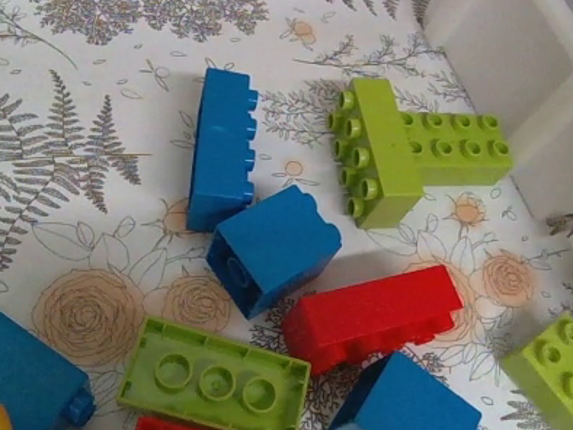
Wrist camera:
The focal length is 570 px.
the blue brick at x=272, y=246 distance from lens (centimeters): 21.1
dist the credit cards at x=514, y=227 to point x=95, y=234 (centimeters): Not in the image
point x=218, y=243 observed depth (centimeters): 22.3
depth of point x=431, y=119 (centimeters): 27.8
